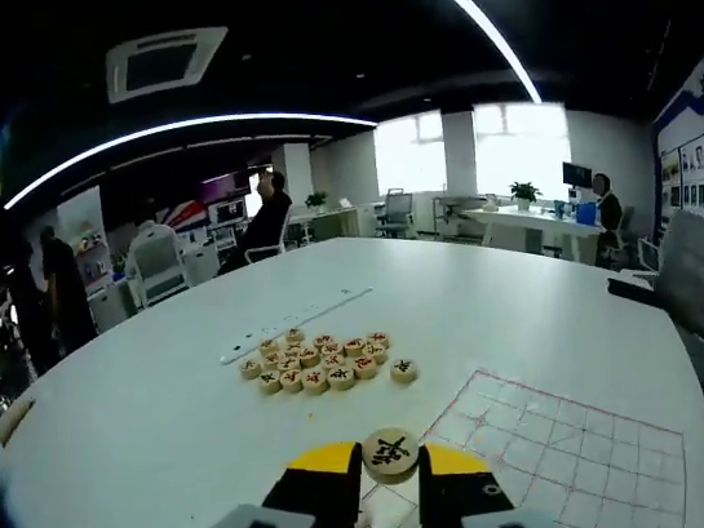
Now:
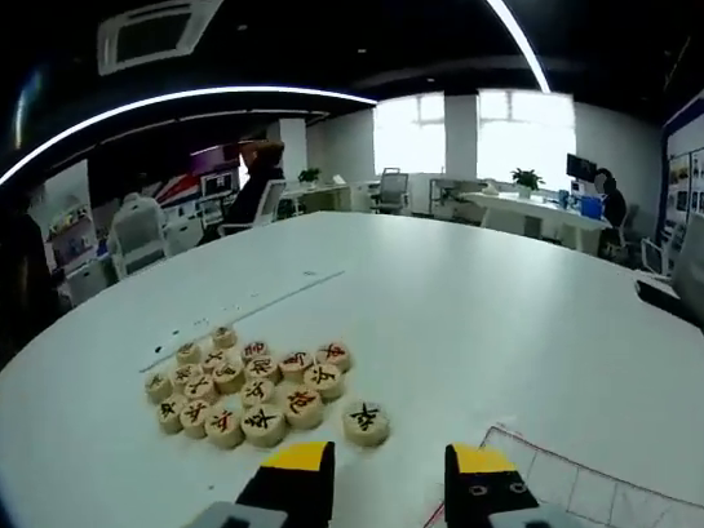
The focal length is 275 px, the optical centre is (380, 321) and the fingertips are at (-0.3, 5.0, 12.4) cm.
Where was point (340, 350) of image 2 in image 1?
[384, 335]
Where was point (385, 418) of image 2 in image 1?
[422, 381]
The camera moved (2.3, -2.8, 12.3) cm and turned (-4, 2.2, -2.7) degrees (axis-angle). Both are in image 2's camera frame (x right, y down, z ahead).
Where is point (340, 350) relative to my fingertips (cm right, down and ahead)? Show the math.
Same point in image 1: (384, 335)
Lens distortion: small
Corrected for the turn = (384, 335) rotated by (4, -2.2, 2.7) degrees = (373, 316)
Parallax in y = 316 − 350 = -34 px
Pixels from centre = 316 − 321 = -5 px
Depth = (focal length × move down − pixels from centre × move ahead) ÷ parallax = (275 × (-2.8) − (-5) × 12.3) ÷ (-34) = (-770 − (-61.5)) ÷ (-34) = -708.5 ÷ (-34) = 20.8 cm
Right of the camera = (x − centre x) × depth ÷ focal length = (340 − 380) × 20.8 ÷ 275 = -3.0 cm
Down from the camera = (y − centre y) × depth ÷ focal length = (350 − 321) × 20.8 ÷ 275 = 2.2 cm
Offset = (right, down, depth) − fingertips = (-3.0, 2.2, 20.8) − (-0.3, 5.0, 12.4) = (-2.7, -2.8, 8.4) cm
Would closing now pinch that exact spot? no
